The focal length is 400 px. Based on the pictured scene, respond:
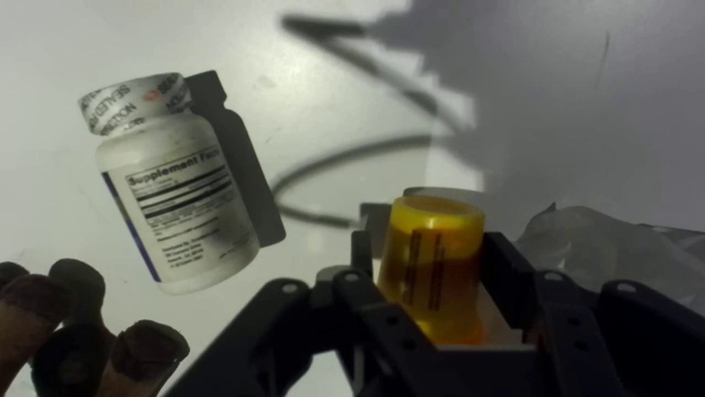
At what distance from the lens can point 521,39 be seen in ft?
0.527

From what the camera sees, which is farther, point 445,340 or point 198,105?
point 198,105

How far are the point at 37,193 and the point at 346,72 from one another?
173 millimetres

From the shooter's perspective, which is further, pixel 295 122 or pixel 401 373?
pixel 295 122

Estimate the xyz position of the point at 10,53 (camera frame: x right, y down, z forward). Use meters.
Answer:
(-0.159, -0.068, 0.187)

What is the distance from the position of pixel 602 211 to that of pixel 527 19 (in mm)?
89

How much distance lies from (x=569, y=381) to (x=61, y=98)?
0.749 ft

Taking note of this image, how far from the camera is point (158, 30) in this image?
17.6cm

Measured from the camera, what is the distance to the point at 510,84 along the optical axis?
16.6 centimetres

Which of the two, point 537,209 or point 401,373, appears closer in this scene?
point 401,373

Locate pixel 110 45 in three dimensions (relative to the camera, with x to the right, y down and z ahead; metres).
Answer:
(-0.109, -0.069, 0.180)

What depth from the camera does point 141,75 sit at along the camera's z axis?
18.3 centimetres

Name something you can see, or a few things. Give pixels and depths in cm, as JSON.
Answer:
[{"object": "yellow tub", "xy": [435, 286], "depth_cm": 15.3}]

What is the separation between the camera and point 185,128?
0.154 metres

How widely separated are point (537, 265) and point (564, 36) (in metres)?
0.093

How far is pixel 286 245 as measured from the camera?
0.203m

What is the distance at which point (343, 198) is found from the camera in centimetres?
19.1

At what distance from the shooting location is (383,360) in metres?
0.085
